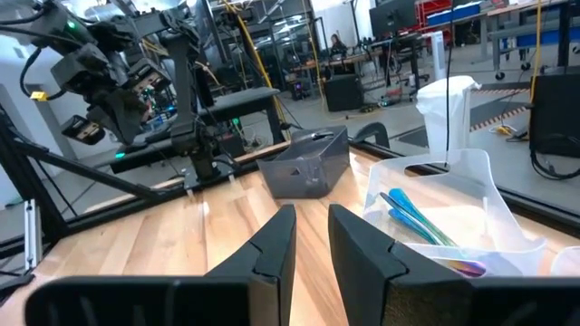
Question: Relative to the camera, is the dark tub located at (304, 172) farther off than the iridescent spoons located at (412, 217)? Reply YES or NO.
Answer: YES

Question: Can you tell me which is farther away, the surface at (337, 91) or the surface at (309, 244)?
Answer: The surface at (337, 91)

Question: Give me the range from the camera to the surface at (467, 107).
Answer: About 2.13m

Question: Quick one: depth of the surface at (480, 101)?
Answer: About 3.51m

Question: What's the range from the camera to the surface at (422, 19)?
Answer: About 4.05m

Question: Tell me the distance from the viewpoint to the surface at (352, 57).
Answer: About 4.58m

